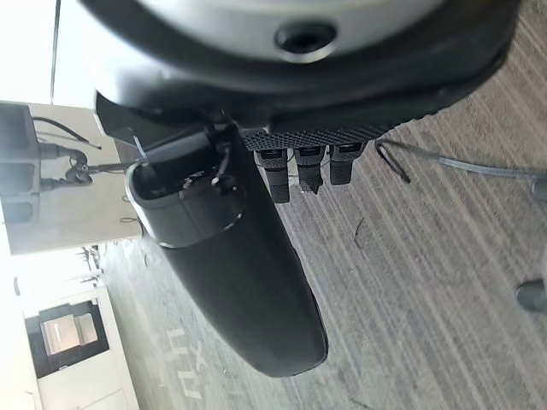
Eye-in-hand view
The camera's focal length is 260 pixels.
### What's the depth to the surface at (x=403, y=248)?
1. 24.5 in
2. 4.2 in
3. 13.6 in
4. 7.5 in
1.

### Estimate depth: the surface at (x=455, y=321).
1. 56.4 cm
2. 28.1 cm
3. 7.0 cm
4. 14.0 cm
1.

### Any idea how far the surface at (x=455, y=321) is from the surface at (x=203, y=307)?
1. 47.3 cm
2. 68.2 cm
2.

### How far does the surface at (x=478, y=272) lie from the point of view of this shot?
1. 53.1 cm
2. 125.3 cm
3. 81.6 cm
1.

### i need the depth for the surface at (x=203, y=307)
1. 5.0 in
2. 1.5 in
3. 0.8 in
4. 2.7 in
4.

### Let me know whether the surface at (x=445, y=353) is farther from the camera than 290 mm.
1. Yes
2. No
1.

